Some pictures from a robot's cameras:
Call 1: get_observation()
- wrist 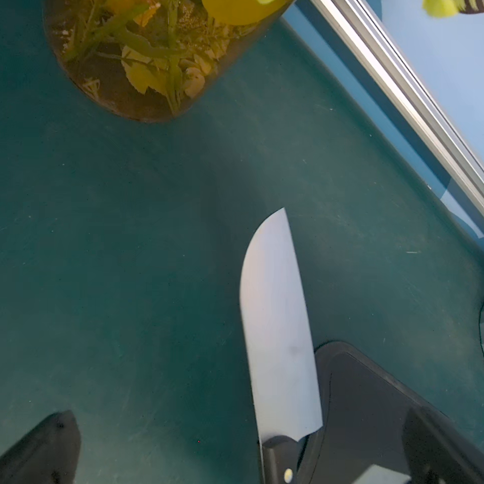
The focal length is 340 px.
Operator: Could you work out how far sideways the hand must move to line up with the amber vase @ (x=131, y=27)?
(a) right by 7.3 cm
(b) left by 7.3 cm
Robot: (b) left by 7.3 cm
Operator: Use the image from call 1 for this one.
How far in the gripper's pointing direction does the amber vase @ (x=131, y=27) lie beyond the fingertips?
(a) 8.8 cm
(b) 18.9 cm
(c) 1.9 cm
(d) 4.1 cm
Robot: (b) 18.9 cm
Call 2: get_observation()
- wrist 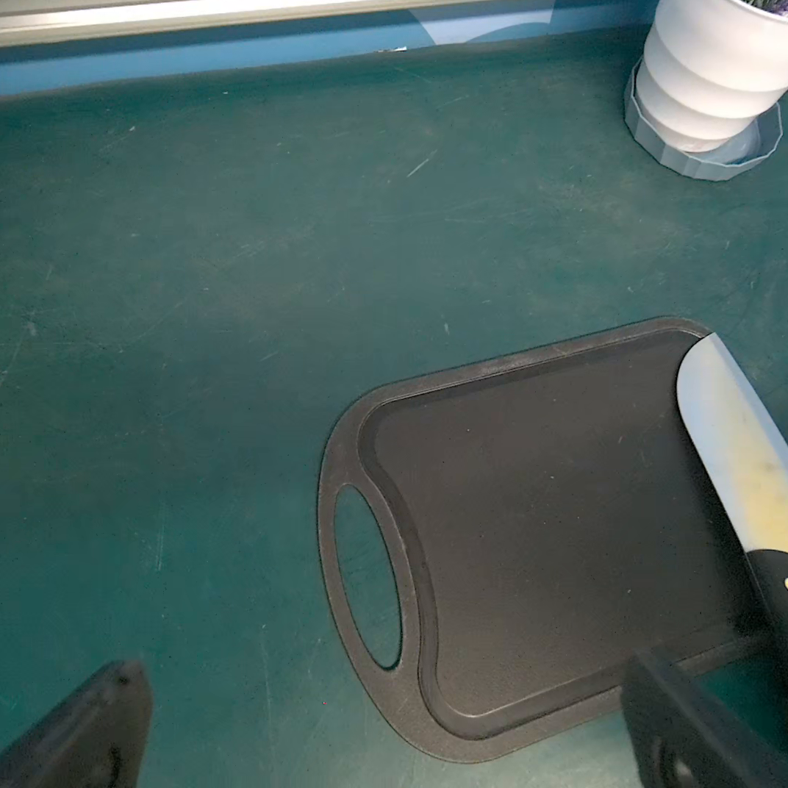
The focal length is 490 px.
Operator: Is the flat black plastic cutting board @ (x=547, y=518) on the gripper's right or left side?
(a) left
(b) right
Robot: (b) right
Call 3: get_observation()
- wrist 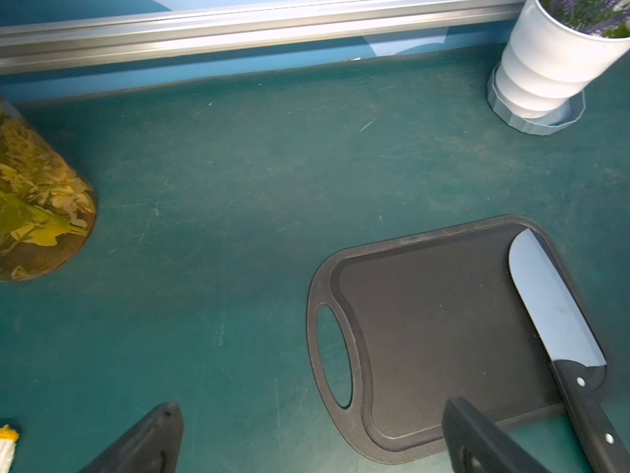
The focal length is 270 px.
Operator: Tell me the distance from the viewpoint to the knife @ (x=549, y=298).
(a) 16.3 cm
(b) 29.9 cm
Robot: (b) 29.9 cm
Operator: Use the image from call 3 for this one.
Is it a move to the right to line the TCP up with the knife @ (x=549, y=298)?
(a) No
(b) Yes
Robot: (b) Yes
